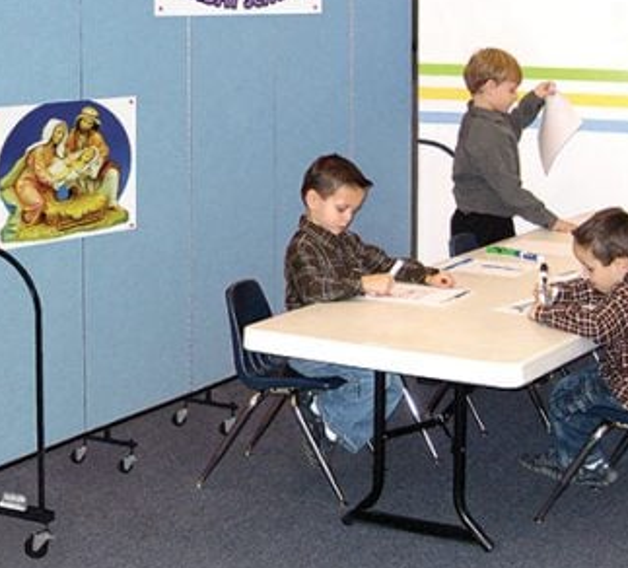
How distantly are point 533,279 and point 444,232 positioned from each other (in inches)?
108

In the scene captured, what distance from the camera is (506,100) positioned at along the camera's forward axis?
7.06m

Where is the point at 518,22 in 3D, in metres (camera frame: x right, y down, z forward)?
(0.99, -1.26, 8.49)

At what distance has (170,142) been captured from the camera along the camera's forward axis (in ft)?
20.5

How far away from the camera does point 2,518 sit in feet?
18.6

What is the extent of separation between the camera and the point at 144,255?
618 cm

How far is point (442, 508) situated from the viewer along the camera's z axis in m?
5.94

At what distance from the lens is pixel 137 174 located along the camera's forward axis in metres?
6.09

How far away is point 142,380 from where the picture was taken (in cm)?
627

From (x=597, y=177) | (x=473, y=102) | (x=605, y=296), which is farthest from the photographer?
(x=597, y=177)

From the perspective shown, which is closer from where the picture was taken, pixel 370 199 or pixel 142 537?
pixel 142 537

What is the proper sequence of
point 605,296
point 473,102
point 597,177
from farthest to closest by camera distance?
point 597,177 → point 473,102 → point 605,296

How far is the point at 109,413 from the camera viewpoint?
6.13 metres

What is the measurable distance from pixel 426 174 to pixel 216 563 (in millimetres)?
3899

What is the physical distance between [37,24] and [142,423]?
1.88m

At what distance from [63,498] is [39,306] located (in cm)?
83

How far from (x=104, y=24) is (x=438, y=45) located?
3186 mm

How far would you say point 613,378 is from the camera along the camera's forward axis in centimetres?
562

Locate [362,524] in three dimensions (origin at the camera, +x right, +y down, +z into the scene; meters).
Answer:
(0.15, 0.77, 5.72)

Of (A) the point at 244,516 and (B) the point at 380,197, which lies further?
(B) the point at 380,197

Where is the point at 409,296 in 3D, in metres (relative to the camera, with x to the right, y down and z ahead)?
(0.31, 0.04, 5.81)

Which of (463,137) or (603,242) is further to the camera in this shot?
(463,137)

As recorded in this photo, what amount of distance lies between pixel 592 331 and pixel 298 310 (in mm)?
933
